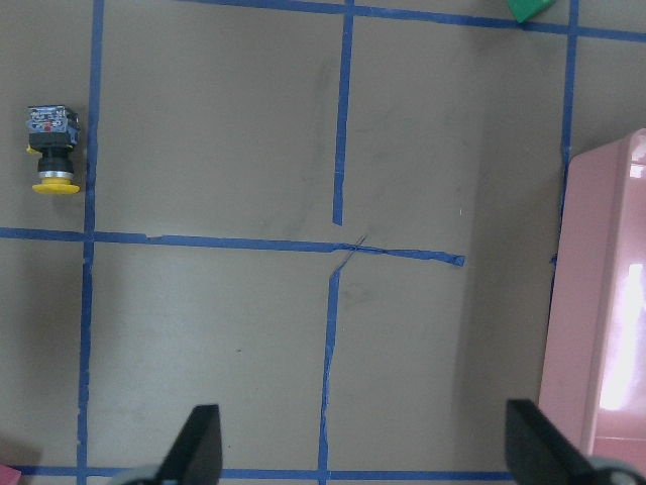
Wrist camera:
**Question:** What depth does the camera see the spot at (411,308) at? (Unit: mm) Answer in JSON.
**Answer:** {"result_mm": 489}

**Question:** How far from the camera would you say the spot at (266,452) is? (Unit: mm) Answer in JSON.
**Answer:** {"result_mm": 484}

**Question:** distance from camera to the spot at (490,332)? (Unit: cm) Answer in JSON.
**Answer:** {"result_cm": 49.6}

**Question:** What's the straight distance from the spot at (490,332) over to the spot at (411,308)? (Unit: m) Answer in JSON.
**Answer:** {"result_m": 0.089}

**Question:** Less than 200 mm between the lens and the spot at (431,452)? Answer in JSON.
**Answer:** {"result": false}

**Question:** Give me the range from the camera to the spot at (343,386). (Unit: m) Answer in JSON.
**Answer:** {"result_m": 0.487}

